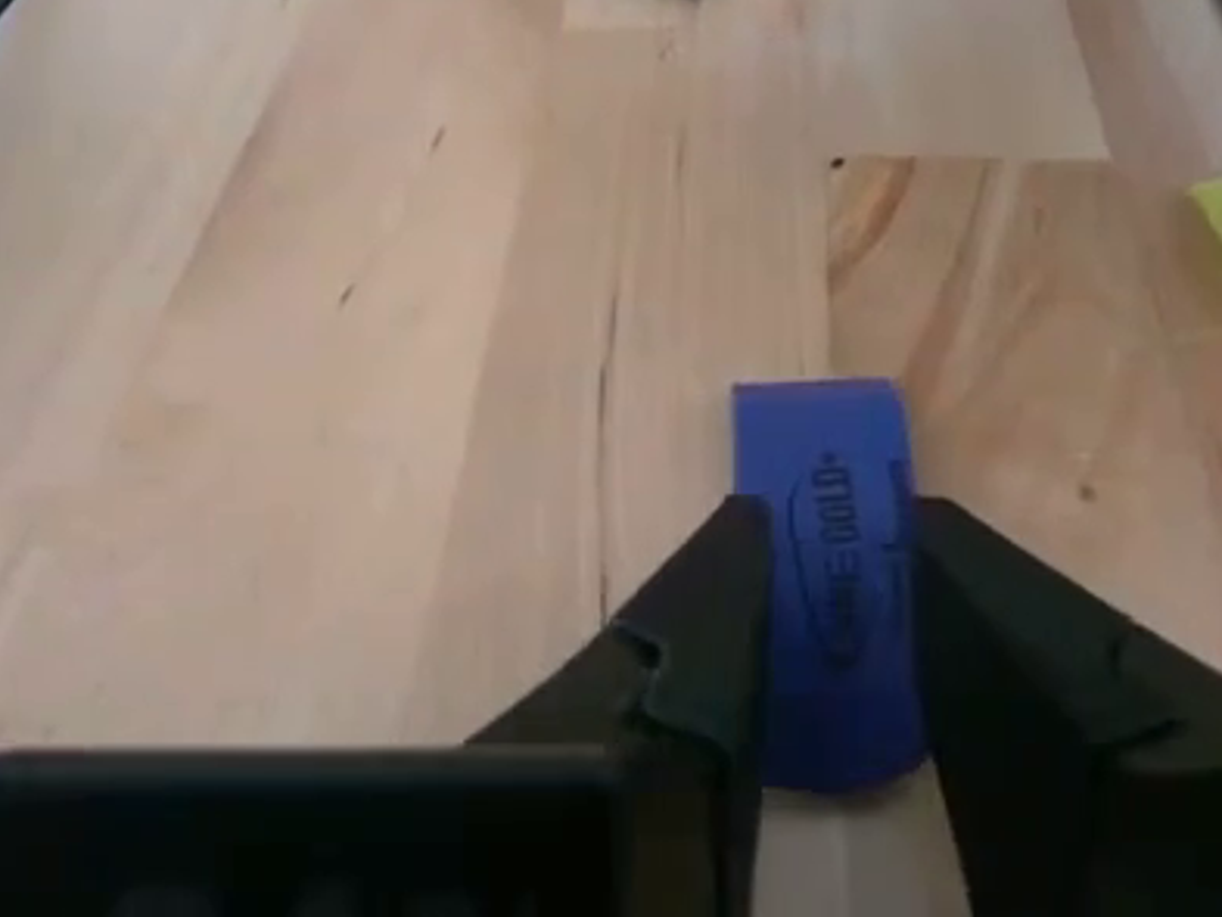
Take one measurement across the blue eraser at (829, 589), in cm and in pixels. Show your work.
Real size ≈ 4.5 cm
Endpoints: (818, 384), (840, 791)
Size in the image = √((840 − 818)² + (791 − 384)²) = 408 px
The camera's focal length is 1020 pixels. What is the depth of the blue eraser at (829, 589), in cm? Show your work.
Depth = focal length × real size ÷ size in the image = 1020 × 4.5 ÷ 408 = 11.2 cm
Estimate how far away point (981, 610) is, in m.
0.082
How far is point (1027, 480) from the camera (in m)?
0.125
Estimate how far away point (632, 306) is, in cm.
14.1
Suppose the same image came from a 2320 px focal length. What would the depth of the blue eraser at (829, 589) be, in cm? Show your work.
Depth = focal length × real size ÷ size in the image = 2320 × 4.5 ÷ 408 = 25.6 cm
